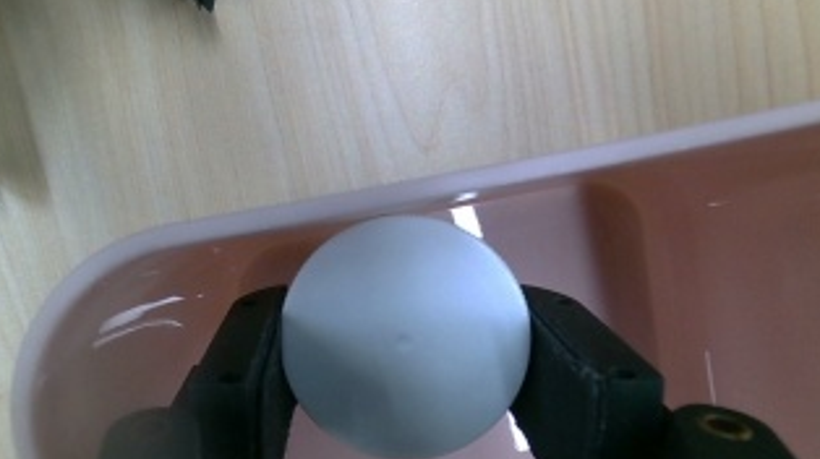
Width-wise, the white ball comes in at 3.8 centimeters.
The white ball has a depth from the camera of 8.7 centimeters.
